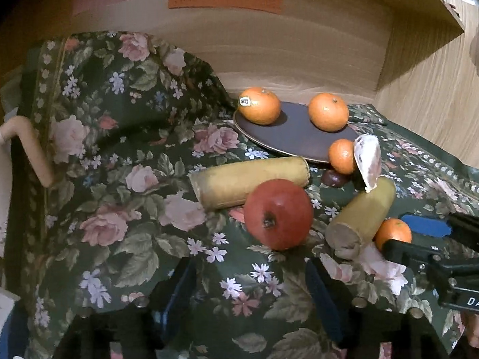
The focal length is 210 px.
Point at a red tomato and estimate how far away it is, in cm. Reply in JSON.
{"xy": [278, 213], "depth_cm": 12.9}
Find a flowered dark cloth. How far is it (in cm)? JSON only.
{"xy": [142, 191], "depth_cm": 18.2}
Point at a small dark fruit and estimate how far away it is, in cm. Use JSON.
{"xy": [334, 178], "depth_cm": 20.9}
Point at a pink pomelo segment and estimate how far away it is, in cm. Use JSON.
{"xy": [368, 161], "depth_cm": 15.3}
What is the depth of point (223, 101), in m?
0.324
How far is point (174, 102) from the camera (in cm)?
24.3
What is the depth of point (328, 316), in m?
0.074
